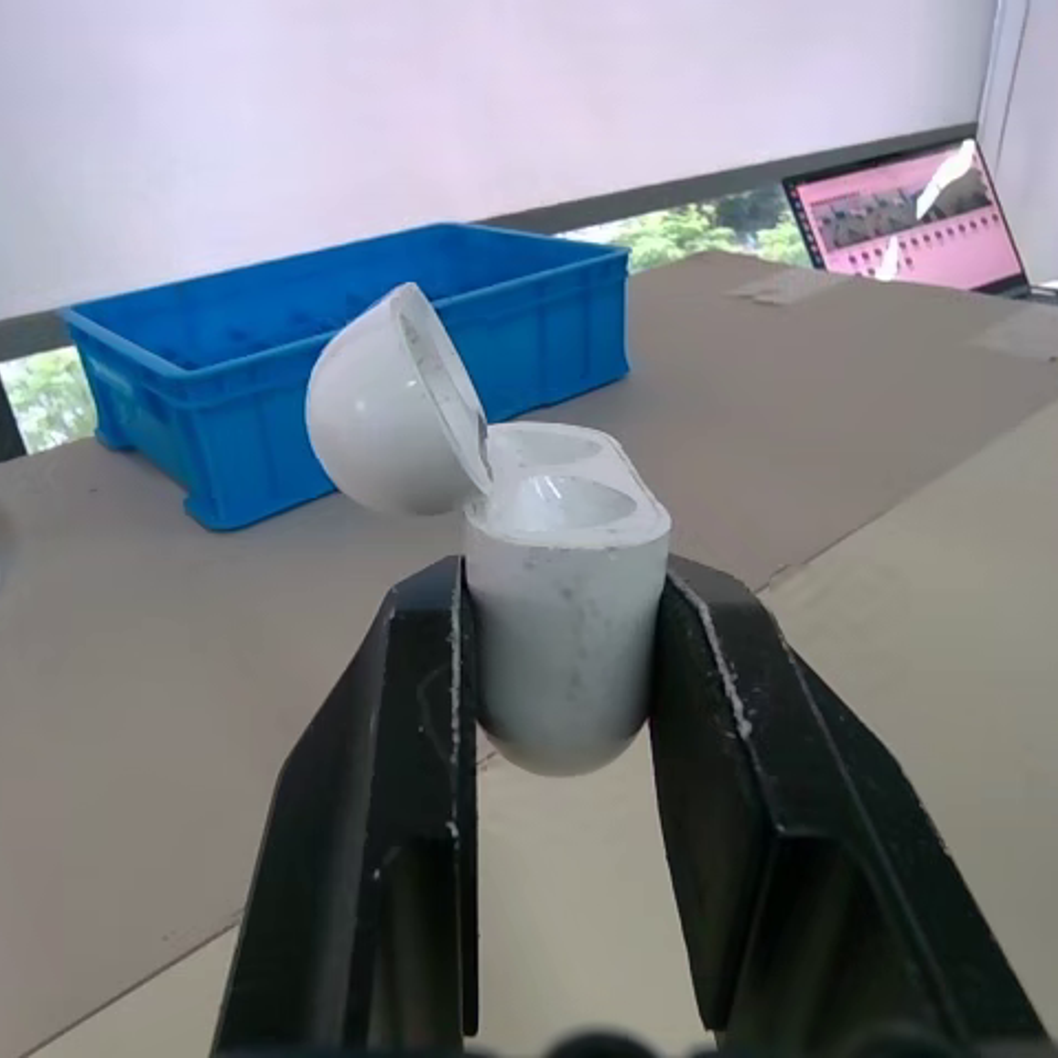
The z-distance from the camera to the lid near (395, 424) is 8 cm.
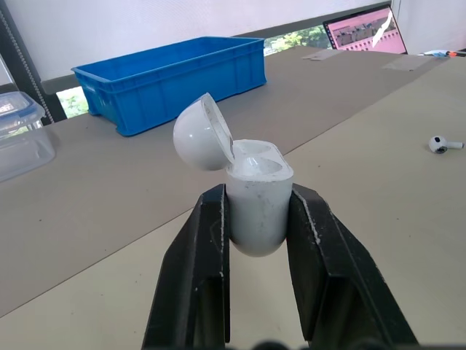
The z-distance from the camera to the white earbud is 27 cm.
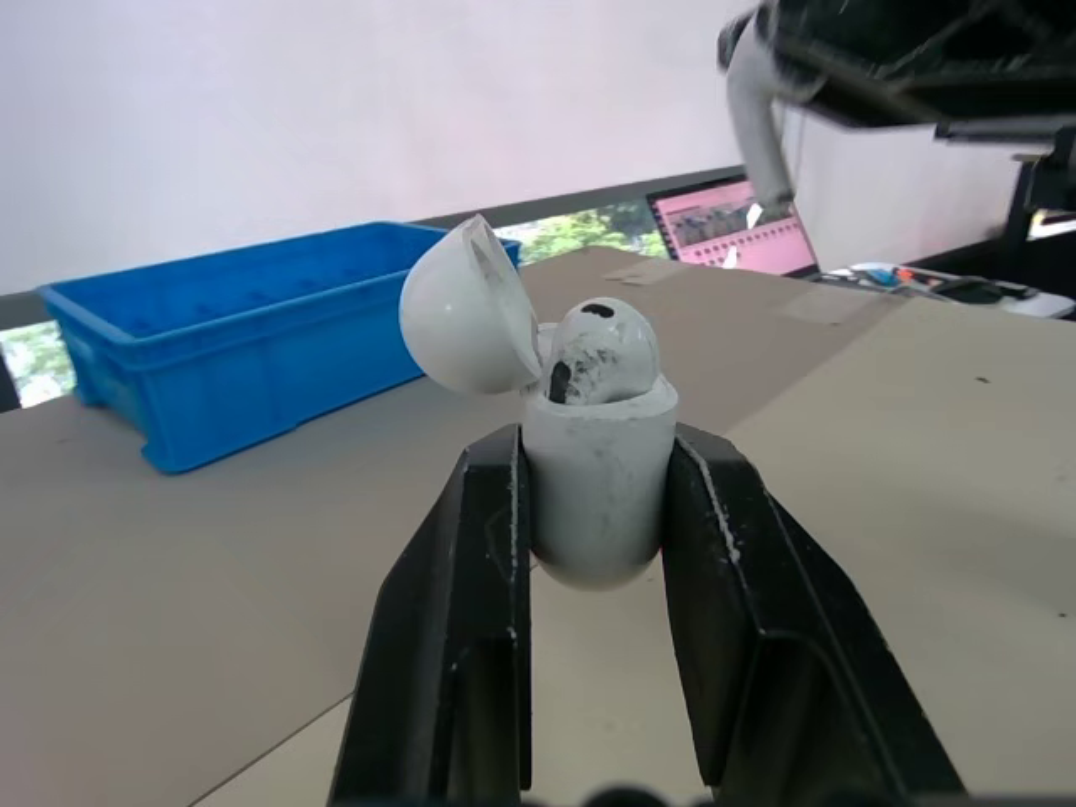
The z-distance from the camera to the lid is 8 cm.
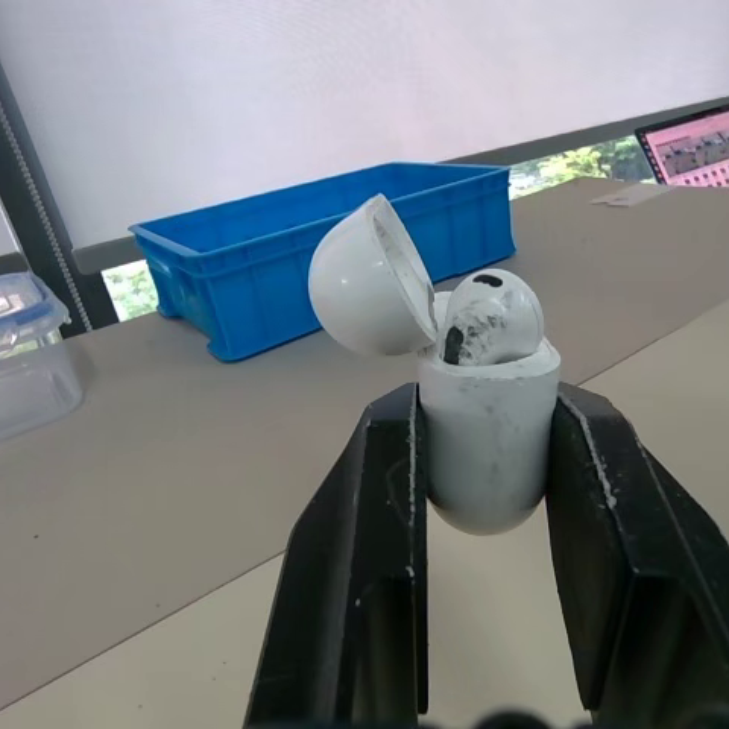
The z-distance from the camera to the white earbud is 8 cm.
